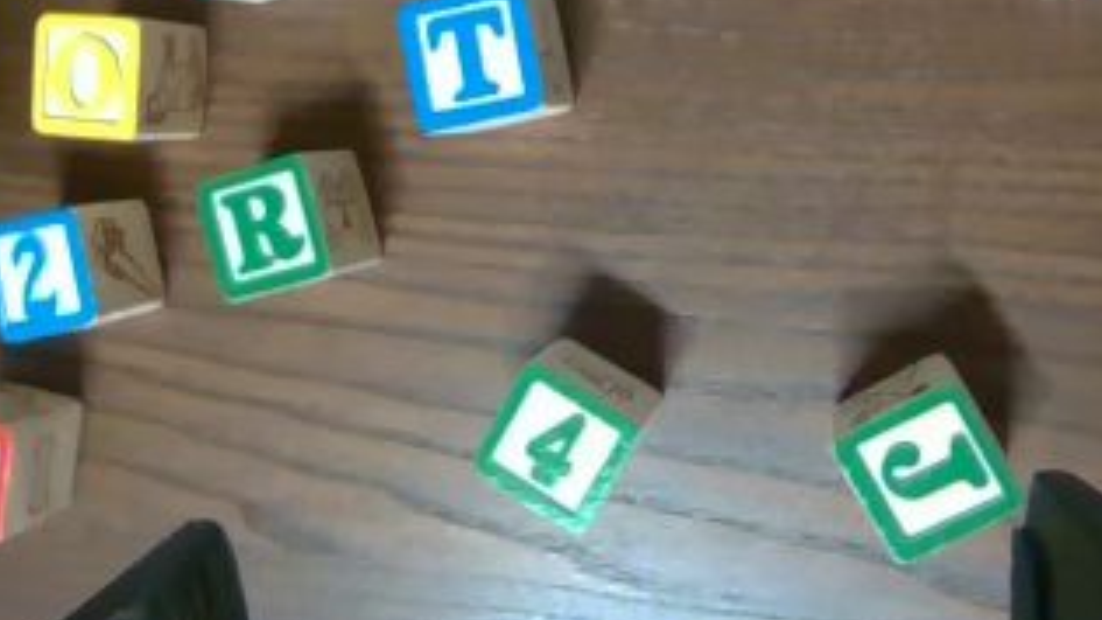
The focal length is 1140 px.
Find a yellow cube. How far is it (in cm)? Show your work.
Pixel: (113, 61)
Edges: (118, 19), (118, 138)
Size in the image = 138 - 19 = 119 px
Real size ≈ 2.9 cm
Depth = focal length × real size / size in the image = 1140 × 2.9 / 119 = 27.8 cm
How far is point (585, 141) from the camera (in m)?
0.28
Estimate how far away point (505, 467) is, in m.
0.26
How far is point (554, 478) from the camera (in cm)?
25.7
